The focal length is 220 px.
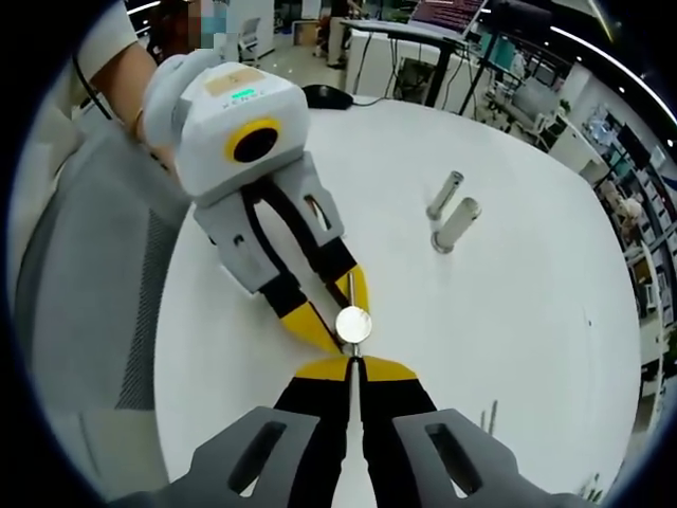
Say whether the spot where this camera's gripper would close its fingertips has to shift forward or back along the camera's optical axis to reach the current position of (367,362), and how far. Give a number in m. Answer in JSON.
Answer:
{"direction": "back", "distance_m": 0.023}

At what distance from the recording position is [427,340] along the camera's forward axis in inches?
6.91

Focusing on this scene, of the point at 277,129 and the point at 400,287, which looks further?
the point at 400,287

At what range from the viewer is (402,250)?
21.3 cm

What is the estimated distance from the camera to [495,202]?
26.7 centimetres

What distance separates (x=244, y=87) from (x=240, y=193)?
0.222 ft

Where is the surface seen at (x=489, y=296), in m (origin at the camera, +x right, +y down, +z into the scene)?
(0.147, 0.040, 0.200)

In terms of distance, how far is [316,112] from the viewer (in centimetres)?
32.0

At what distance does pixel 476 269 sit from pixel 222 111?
247 millimetres

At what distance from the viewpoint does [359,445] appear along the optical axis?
131mm

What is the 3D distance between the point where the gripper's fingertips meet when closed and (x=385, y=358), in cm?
5.1

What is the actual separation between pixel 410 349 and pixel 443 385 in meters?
0.05

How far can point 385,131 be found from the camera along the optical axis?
0.31 m

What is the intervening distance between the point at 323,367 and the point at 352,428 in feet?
0.31

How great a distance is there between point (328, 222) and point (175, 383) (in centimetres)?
19.4

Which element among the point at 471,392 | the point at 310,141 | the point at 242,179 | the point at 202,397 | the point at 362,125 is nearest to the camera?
the point at 242,179

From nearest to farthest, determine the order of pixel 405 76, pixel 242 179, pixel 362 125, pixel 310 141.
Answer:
pixel 242 179 → pixel 310 141 → pixel 362 125 → pixel 405 76

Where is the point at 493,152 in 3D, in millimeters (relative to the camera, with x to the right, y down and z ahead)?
(284, -208, 338)

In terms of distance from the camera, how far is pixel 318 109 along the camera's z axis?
0.33 meters

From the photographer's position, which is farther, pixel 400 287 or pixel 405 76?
pixel 405 76

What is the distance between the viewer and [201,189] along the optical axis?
0.293ft

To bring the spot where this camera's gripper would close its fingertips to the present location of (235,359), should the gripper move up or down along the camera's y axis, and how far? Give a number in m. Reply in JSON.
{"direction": "down", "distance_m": 0.019}

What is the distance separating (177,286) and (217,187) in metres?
0.14

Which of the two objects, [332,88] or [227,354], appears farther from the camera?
[332,88]

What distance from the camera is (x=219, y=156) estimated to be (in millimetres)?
76

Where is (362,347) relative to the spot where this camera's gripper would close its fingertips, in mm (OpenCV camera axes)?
(7, 9, 43)

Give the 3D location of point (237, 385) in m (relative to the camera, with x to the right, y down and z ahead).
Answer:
(-0.089, 0.101, 0.142)
